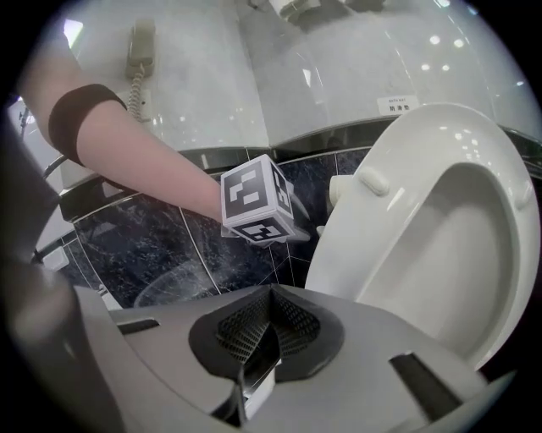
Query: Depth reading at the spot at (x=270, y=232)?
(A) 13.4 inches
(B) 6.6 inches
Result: (B)
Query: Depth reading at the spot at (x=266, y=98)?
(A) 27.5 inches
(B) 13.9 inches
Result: (B)
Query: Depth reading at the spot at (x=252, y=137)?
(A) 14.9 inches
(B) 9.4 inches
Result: (A)
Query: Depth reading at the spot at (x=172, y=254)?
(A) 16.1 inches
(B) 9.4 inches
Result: (B)
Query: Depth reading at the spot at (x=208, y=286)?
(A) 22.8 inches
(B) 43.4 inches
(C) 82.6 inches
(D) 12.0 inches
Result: (D)
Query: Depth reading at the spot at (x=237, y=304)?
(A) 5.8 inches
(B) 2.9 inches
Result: (B)
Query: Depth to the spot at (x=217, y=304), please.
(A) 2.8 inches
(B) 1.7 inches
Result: (A)
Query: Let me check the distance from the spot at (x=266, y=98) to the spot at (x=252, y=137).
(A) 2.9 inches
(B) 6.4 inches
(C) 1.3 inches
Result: (B)
